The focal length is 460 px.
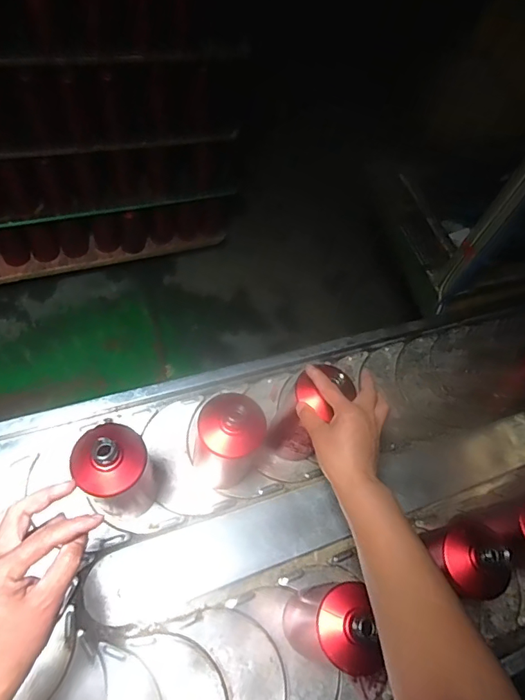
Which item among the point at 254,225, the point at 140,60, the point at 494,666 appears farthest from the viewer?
the point at 254,225

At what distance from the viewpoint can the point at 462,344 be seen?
0.858m

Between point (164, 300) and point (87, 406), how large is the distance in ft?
3.151

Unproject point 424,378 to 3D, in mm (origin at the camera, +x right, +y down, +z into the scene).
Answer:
(286, 51, 814)

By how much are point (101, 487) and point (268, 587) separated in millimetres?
280

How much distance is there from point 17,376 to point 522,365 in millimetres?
1368

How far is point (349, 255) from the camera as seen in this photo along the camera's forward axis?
1.595 meters

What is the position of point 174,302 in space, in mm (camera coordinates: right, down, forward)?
(-312, -169, 1627)

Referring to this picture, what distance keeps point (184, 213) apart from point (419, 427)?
1074 millimetres

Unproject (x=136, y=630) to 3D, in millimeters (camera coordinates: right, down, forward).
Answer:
(-159, 354, 582)

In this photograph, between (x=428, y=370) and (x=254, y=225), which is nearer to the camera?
(x=428, y=370)

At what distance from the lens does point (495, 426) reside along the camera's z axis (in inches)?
30.97

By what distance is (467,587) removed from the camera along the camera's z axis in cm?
50.2

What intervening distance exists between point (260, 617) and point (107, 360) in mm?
1096

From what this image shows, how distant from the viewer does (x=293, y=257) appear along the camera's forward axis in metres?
1.640

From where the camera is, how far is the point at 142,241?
1.518 metres

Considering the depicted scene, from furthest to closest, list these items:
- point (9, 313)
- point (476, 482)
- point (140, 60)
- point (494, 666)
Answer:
point (9, 313)
point (140, 60)
point (476, 482)
point (494, 666)

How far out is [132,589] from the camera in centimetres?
60.2

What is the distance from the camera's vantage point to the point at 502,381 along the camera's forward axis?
0.845 metres

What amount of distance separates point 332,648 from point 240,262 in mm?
1347

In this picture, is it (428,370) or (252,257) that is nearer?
(428,370)

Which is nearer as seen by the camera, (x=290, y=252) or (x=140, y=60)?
(x=140, y=60)

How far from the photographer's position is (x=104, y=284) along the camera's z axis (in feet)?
5.010
